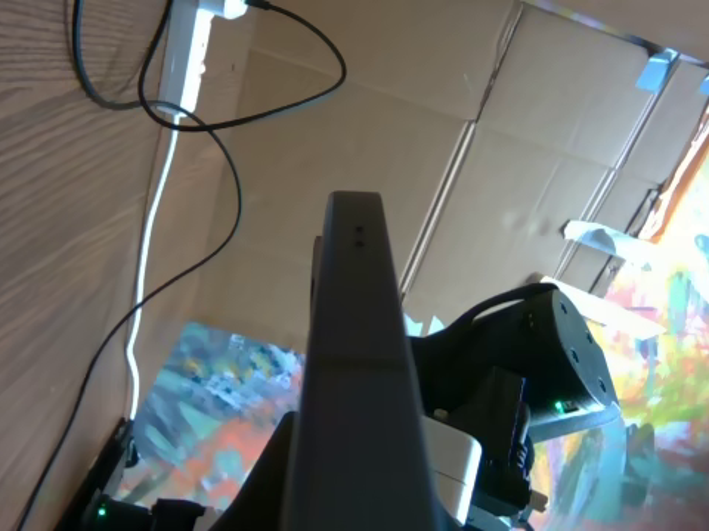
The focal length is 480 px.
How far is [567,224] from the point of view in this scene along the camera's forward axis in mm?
1023

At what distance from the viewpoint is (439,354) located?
241 mm

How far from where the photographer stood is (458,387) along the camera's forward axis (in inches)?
9.06

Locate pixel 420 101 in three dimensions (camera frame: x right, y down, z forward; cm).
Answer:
(12.1, -30.8, 90.8)

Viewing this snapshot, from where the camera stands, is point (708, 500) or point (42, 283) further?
point (708, 500)

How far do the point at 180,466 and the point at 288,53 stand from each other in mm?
1070

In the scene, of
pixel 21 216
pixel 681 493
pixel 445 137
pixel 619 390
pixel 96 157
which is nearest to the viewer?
pixel 21 216

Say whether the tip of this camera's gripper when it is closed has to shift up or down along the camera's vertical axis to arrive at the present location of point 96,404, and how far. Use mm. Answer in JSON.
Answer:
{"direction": "down", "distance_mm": 128}

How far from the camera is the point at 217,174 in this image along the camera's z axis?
2.920 feet

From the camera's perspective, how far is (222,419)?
119.8 cm

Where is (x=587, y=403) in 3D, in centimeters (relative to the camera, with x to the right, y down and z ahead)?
(10.0, 6.0, 21.3)

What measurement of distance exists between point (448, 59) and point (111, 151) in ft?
2.232

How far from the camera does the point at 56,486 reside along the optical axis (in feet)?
1.558

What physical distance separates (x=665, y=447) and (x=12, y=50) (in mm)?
1559

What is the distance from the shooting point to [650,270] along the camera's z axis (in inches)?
42.41

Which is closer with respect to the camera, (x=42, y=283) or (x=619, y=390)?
(x=42, y=283)

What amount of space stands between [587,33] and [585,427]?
86.4 centimetres

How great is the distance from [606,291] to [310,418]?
1.174 m

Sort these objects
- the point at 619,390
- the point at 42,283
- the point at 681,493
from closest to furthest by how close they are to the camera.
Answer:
the point at 42,283, the point at 619,390, the point at 681,493

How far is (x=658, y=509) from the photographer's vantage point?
1.375 m

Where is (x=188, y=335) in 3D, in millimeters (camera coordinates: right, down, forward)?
(-388, 163, 1095)

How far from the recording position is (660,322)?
1134mm

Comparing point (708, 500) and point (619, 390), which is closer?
point (619, 390)

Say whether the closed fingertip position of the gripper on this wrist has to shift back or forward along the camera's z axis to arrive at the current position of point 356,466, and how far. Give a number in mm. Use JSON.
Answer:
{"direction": "back", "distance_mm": 39}

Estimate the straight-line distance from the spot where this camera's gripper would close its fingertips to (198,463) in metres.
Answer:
1.331

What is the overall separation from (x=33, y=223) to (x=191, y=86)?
0.237 m

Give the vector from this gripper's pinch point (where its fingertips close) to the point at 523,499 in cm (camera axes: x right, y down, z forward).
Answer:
(5.6, 3.4, 4.8)
